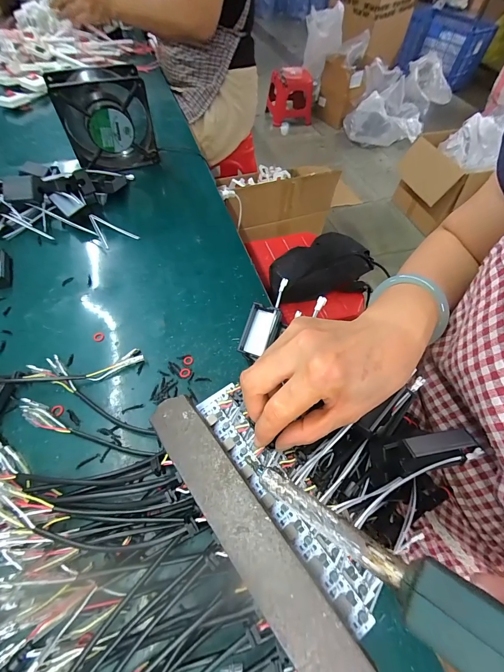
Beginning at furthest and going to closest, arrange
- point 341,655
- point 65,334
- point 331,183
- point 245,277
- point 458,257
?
point 331,183, point 245,277, point 65,334, point 458,257, point 341,655

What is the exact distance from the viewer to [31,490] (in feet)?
0.750

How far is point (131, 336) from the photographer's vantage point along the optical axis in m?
0.322

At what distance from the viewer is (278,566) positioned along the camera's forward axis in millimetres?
180

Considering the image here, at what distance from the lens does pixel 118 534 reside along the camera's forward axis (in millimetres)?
215

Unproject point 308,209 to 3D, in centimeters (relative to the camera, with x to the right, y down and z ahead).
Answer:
(19.1, -42.9, 100.0)

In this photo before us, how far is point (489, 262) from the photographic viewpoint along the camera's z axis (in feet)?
0.704

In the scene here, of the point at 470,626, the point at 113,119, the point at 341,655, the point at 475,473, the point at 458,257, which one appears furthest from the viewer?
the point at 113,119

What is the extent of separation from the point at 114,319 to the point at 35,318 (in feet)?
0.284

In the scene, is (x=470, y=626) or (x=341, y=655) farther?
(x=341, y=655)

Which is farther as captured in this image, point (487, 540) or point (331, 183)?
point (331, 183)

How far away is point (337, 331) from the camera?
20.1cm

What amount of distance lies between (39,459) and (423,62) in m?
2.788

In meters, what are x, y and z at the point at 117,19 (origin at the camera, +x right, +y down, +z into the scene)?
(-0.366, -0.860, 0.800)

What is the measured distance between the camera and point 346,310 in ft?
2.145

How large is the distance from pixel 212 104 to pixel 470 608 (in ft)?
3.823

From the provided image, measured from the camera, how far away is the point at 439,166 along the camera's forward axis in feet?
4.523

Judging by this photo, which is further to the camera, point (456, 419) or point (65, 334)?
point (65, 334)

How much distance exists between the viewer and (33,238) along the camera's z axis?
15.26 inches

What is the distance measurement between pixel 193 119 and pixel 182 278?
32.09 inches

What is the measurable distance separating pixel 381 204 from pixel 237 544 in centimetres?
180.0

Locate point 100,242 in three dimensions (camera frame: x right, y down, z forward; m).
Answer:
(-0.199, -0.124, 0.389)

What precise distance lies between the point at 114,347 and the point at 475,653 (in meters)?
0.321
